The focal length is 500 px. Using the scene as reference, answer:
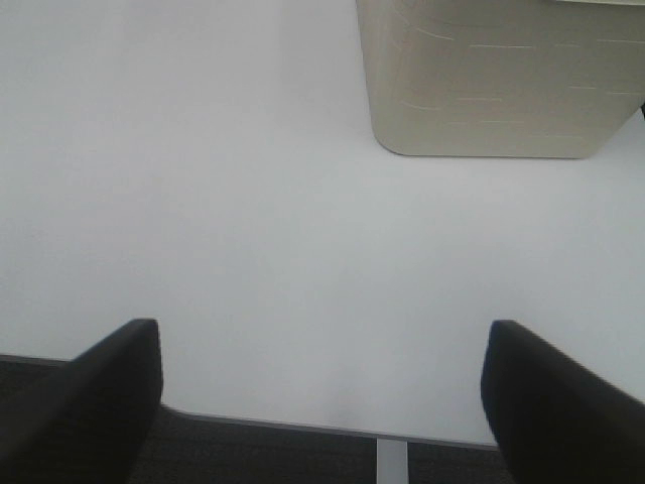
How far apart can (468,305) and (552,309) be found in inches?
2.53

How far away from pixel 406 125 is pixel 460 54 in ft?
0.279

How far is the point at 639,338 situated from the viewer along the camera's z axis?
0.376 meters

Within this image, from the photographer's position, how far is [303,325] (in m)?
0.367

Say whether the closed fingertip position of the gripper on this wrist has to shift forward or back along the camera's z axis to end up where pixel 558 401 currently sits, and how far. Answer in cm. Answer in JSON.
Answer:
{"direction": "back", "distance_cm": 3.2}

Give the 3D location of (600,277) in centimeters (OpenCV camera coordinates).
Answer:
(21.9, 4.2, 40.2)

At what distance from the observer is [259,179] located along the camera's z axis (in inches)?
17.11

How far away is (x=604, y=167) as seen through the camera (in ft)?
1.522

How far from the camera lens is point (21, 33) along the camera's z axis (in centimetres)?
51.3

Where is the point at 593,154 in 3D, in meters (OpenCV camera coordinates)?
(0.250, -0.064, 0.470)

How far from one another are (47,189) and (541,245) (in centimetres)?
40.7

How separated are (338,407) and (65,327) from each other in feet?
0.650

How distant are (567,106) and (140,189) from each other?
0.350m

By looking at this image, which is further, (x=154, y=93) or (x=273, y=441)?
(x=154, y=93)

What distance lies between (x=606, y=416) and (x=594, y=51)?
336mm

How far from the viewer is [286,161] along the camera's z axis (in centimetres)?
44.7

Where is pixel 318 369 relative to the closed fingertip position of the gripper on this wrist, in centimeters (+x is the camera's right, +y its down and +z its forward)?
(-0.3, 6.9, 23.0)

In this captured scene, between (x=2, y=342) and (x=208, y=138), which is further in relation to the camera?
(x=208, y=138)

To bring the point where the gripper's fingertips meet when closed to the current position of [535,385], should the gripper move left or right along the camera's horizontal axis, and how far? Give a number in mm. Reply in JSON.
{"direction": "right", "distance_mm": 40}

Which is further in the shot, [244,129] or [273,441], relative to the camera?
[244,129]

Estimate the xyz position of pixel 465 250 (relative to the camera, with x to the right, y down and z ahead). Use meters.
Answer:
(0.115, 0.021, 0.409)

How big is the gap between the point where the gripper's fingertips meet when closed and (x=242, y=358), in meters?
0.246

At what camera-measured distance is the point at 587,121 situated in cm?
41.4

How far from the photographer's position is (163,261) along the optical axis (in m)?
0.388

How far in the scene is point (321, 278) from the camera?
0.388 metres
